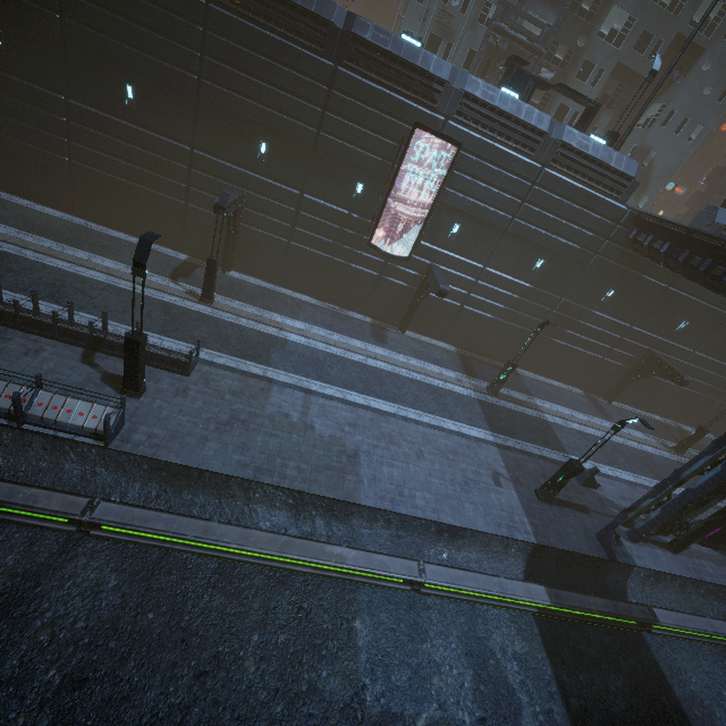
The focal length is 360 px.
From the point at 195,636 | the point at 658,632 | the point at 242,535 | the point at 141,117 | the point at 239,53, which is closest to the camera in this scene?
the point at 195,636

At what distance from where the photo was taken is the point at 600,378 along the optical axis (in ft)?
92.9

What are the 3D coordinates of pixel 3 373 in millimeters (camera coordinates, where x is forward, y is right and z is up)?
(10539, -10424, -313)

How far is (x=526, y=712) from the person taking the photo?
10.5 m

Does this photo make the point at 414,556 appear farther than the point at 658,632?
No

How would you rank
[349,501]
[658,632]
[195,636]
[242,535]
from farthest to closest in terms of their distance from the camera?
1. [658,632]
2. [349,501]
3. [242,535]
4. [195,636]

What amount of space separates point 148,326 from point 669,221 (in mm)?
27395

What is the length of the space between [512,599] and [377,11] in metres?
66.8

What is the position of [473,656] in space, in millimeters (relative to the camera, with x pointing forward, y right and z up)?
(11172, 3404, -9025)

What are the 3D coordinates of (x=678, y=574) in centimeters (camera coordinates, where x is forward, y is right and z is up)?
(1589, 1383, -926)

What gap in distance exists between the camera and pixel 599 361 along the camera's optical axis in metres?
27.4

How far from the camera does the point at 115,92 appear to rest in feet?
58.9

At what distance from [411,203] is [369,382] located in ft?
35.3

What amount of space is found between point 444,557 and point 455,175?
61.8 feet

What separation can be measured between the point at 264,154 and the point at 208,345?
36.0 feet

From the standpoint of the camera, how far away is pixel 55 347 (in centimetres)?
1318

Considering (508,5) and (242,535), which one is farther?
(508,5)

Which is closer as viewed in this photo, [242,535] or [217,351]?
[242,535]

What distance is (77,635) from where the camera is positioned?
27.4 feet

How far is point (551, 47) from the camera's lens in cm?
2800

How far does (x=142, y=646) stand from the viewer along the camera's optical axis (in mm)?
8625

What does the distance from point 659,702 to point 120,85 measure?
110 feet

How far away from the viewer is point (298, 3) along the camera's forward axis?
1639 centimetres
